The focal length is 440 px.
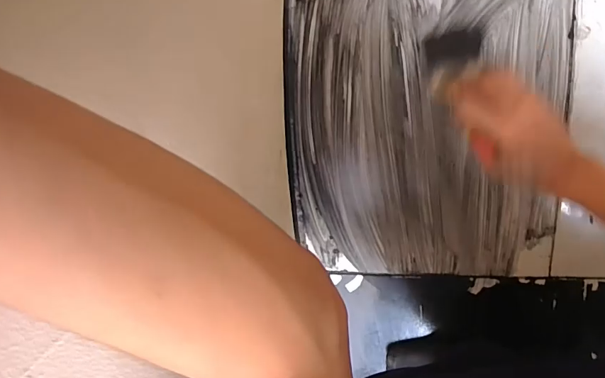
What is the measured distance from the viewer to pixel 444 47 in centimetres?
46.6

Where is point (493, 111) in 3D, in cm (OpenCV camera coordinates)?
(15.6, -6.8, 33.5)

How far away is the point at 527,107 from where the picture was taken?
0.322 m

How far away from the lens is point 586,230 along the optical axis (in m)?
0.468

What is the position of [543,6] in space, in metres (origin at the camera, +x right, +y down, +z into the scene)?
(0.261, -0.226, 0.422)

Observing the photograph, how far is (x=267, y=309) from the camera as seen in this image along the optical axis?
16.1 cm

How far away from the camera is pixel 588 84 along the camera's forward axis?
42.3 cm

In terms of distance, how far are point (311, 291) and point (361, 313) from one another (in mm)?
417

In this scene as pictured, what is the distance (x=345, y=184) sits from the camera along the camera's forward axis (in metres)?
0.537

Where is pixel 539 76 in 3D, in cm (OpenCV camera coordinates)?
(26.5, -14.0, 44.1)

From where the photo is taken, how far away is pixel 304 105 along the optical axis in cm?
53.0

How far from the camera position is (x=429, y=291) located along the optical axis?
0.537 m

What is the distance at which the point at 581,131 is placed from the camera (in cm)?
43.7
